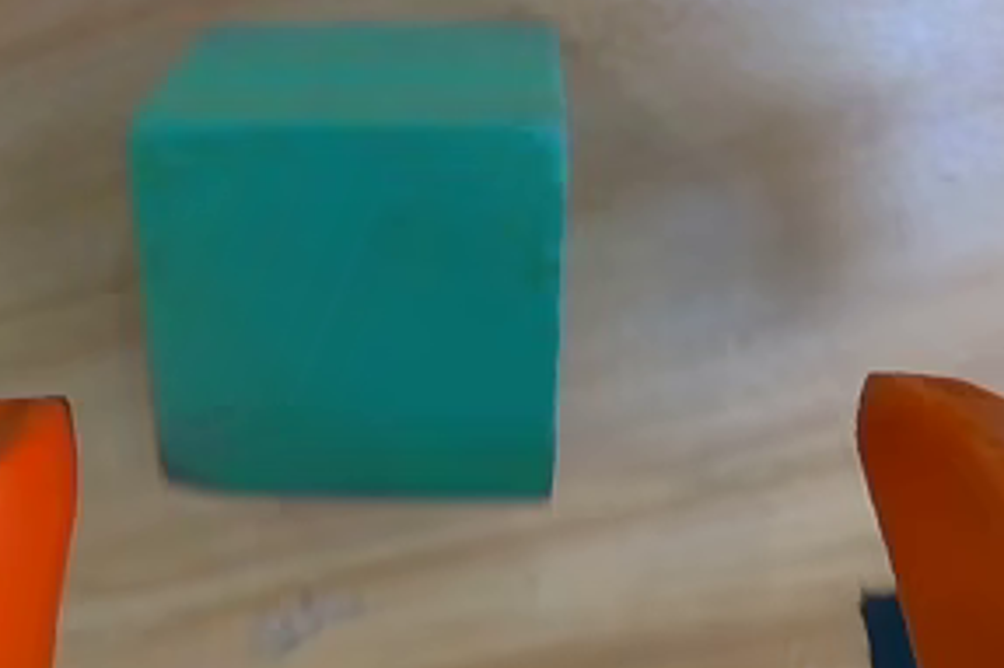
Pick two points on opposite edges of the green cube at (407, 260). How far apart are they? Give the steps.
True size ≈ 3.9 cm
Endpoints: (141, 260), (561, 260)
Size in pixels = 561 - 141 = 420 px
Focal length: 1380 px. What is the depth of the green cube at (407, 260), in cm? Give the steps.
Distance = focal length * true size / size in pixels = 1380 * 3.9 / 420 = 12.8 cm
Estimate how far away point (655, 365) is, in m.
0.176
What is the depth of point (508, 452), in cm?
13.6
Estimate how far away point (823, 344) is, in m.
0.173
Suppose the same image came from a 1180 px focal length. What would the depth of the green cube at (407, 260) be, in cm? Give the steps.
Distance = focal length * true size / size in pixels = 1180 * 3.9 / 420 = 11.0 cm
